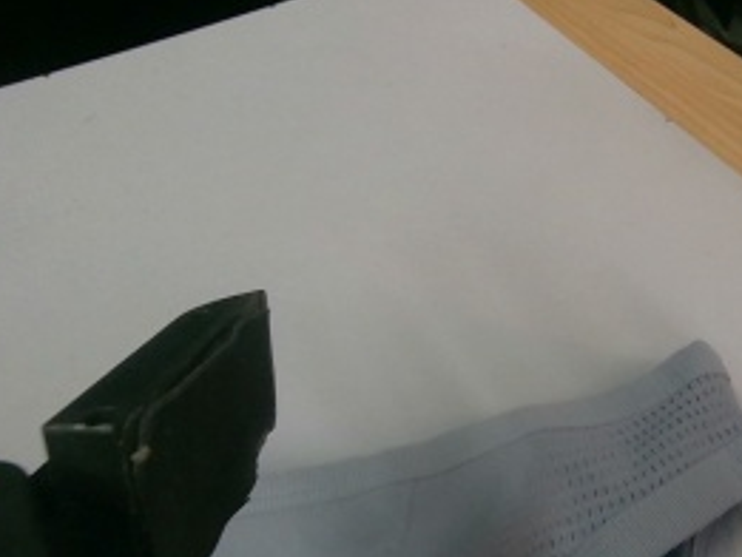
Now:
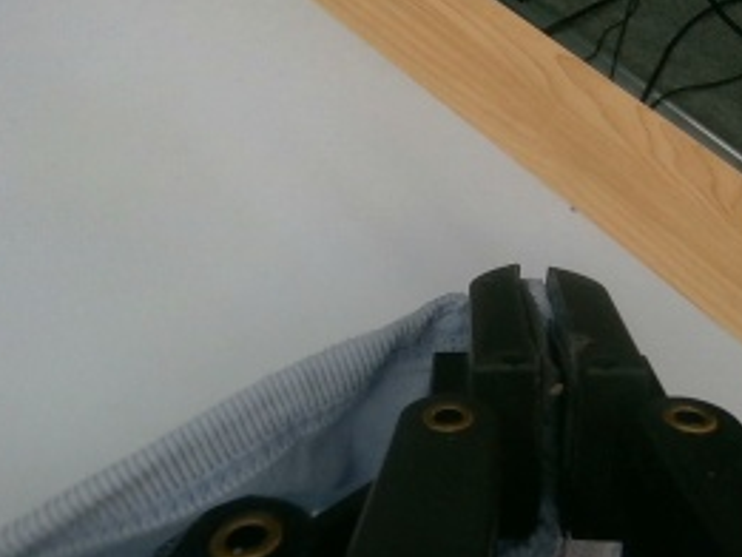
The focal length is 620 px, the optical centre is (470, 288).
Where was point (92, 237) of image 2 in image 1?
[478, 403]
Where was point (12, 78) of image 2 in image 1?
[384, 197]
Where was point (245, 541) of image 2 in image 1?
on the gripper
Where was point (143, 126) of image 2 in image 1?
[524, 269]
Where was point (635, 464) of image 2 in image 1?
on the gripper
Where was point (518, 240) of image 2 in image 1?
out of view
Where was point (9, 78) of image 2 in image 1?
[381, 197]
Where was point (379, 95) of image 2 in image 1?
out of view
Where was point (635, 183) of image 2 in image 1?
out of view
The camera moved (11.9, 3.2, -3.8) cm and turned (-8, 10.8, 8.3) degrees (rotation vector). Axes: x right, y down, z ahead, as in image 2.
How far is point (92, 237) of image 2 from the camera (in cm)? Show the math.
In image 1: (478, 403)
Lens distortion: small
Corrected for the turn = (478, 403) rotated by (8, -10.8, -8.3) degrees = (371, 322)
Disparity in x = 371 − 92 = 279 px
Pixels from centre = 371 − 470 = -99 px
Depth = (focal length × move right − pixels from centre × move ahead) / disparity = (620 × 11.9 − (-99) × (-3.8)) / 279 = (7378 − 376.2) / 279 = 7001.8 / 279 = 25.1 cm
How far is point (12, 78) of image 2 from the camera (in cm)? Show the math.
In image 1: (384, 197)
Lens distortion: small
Corrected for the turn = (384, 197) rotated by (8, -10.8, -8.3) degrees = (236, 123)
Disparity in x = 236 − 12 = 224 px
Pixels from centre = 236 − 470 = -234 px
Depth = (focal length × move right − pixels from centre × move ahead) / disparity = (620 × 11.9 − (-234) × (-3.8)) / 224 = (7378 − 889.2) / 224 = 6488.8 / 224 = 29.0 cm
